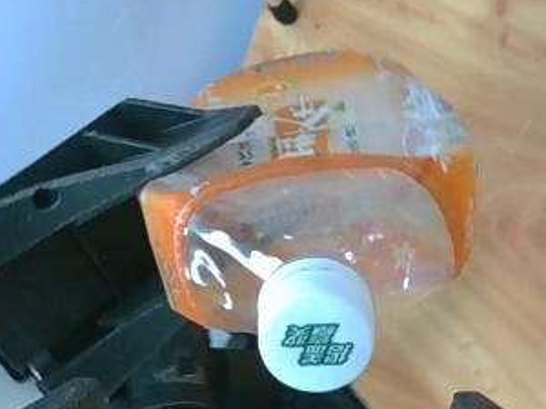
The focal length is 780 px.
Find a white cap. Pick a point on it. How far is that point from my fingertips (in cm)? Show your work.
Where the fingertips would meet: pixel (273, 399), depth ≈ 14.9 cm
White cap: pixel (315, 313), depth ≈ 19.7 cm
Ahead = object depth - fingertip depth = 19.7 - 14.9 = 4.8 cm
Right of the fingertips ≈ 0.9 cm
Down from the fingertips ≈ -1.6 cm
Distance = √(ahead² + right² + down²) = √(4.8² + 0.9² + (-1.6)²) = 5.1 cm
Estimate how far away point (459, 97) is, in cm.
50.1
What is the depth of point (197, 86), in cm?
78.7
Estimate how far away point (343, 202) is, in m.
0.242
